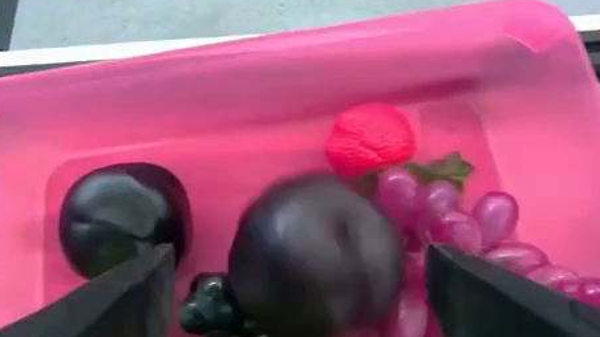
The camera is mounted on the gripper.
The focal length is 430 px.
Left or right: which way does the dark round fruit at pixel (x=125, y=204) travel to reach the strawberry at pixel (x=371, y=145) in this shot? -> right
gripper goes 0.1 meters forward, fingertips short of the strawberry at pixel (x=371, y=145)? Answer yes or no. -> no
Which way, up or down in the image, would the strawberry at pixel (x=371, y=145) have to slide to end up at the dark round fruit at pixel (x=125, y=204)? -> down
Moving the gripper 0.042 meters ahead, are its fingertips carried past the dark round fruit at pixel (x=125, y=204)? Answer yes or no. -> no
